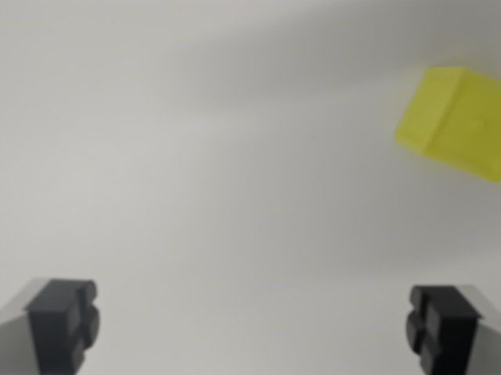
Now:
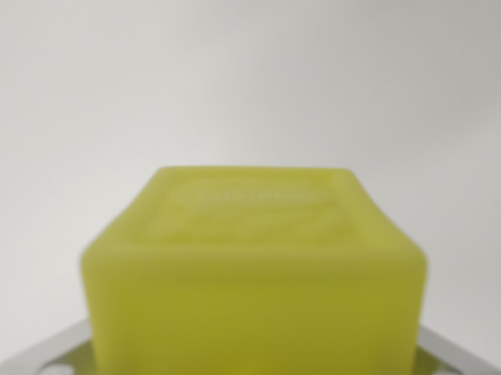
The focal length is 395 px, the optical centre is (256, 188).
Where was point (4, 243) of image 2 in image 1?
[67, 139]
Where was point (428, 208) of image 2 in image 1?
out of view
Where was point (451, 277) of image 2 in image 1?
out of view
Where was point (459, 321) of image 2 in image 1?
out of view
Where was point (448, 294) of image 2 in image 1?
out of view
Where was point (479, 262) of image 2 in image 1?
out of view
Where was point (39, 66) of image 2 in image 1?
out of view
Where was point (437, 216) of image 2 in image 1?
out of view
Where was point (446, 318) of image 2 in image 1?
out of view
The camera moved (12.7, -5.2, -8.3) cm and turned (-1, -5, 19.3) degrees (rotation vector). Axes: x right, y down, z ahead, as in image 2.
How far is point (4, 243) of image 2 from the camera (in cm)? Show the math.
Same point in image 1: (67, 139)
Lens distortion: small
With the camera's turn undone = (67, 139) rotated by (1, 5, -19.3) degrees = (101, 191)
Disparity in x = 101 - 4 = 97 px
Pixels from centre = 101 - 256 = -155 px
Depth = (focal length * move right - pixels from centre * move ahead) / disparity = (395 * 12.7 - (-155) * (-8.3)) / 97 = (5016.5 - 1286.5) / 97 = 3730 / 97 = 38.5 cm
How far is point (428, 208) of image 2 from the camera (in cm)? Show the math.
Same point in image 1: out of view, so can't triangulate
Estimated depth ≈ 37.4 cm
